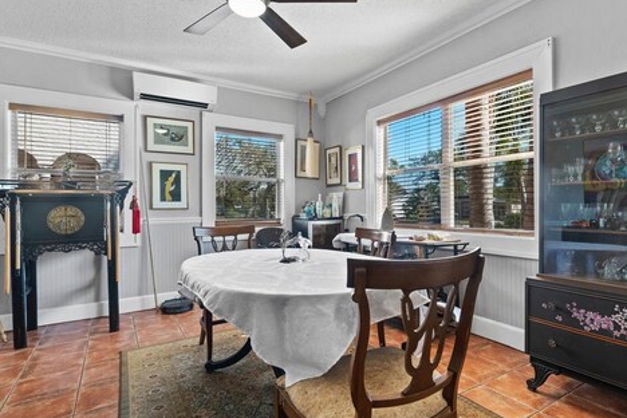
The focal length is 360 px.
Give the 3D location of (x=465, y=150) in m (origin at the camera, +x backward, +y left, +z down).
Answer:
(-3.18, -1.40, -0.53)

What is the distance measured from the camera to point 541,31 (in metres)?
2.49

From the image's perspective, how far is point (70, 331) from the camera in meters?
3.46

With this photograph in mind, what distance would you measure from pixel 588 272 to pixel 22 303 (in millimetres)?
4145

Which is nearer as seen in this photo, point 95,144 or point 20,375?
point 20,375

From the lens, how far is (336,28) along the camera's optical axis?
3156 millimetres

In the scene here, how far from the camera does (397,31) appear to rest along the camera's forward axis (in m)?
3.17

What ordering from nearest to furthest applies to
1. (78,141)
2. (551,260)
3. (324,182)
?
(551,260) < (78,141) < (324,182)

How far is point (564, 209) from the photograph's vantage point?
7.07ft

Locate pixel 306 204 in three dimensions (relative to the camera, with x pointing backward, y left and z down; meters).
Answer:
(-4.99, 0.08, -0.06)

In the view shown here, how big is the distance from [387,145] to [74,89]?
3287 millimetres

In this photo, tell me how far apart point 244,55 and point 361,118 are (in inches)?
59.3

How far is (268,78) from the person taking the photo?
4.40 m

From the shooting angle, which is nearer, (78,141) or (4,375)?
(4,375)

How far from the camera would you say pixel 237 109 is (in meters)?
4.62

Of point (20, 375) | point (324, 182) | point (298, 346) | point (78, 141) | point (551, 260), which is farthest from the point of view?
point (324, 182)

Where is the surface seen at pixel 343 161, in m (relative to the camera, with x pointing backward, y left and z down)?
(-4.67, -0.41, -0.62)

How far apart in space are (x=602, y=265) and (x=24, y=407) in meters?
3.42

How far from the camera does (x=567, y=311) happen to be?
193 cm

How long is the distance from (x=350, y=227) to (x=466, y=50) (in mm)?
2385

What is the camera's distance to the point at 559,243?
7.08ft

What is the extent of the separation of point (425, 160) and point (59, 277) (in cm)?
381

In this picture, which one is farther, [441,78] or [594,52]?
[441,78]
